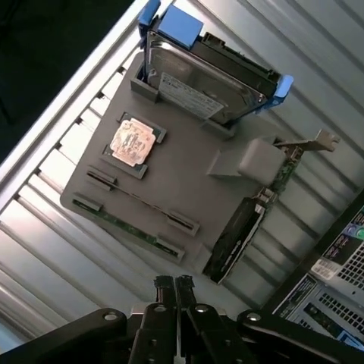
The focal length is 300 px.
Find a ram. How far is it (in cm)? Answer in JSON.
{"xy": [130, 226], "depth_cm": 35.4}
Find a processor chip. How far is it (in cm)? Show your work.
Pixel: (135, 139)
Edge pixels: (122, 160), (143, 124)
Size in the image = √((143 - 122)² + (160 - 124)²) = 42 px
Physical size ≈ 4.9 cm
Distance = focal length × physical size / size in the image = 300 × 4.9 / 42 = 35.0 cm
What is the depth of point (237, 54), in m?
0.210
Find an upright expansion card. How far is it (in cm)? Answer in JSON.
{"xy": [240, 228], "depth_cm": 29.6}
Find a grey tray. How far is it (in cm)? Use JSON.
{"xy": [202, 183], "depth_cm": 36.2}
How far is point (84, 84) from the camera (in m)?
0.360
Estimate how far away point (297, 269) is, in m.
0.365
